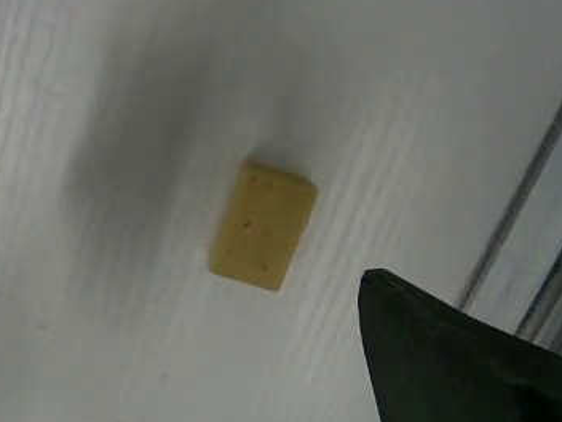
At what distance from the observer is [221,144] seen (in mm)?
176

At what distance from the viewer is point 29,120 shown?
0.166 metres

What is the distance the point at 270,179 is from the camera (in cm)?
16.9

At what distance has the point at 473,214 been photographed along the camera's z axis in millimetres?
194

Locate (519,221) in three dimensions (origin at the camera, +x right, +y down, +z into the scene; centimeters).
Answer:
(7.0, 0.3, 19.8)

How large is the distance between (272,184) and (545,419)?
0.339 ft

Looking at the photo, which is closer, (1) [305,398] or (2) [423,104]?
(2) [423,104]

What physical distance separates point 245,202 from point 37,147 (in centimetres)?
6.1

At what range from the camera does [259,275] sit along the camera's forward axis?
180 millimetres

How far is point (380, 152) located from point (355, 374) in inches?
2.95

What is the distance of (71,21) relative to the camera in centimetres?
15.8

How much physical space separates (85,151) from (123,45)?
1.24 inches

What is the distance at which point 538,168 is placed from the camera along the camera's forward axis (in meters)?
0.192

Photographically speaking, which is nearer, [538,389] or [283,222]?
[538,389]

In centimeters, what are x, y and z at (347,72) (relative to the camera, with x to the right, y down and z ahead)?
(1.7, -3.7, 17.3)

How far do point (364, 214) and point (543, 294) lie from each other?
0.067m

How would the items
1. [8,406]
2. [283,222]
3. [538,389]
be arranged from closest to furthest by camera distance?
1. [538,389]
2. [283,222]
3. [8,406]

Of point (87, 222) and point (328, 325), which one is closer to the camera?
point (87, 222)

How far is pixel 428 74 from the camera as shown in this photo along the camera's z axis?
176mm

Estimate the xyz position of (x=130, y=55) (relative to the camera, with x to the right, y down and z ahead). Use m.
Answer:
(-0.040, -0.042, 0.163)

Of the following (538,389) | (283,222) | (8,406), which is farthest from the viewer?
(8,406)

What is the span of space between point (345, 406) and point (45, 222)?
0.115 m

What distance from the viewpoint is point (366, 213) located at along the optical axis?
189 millimetres
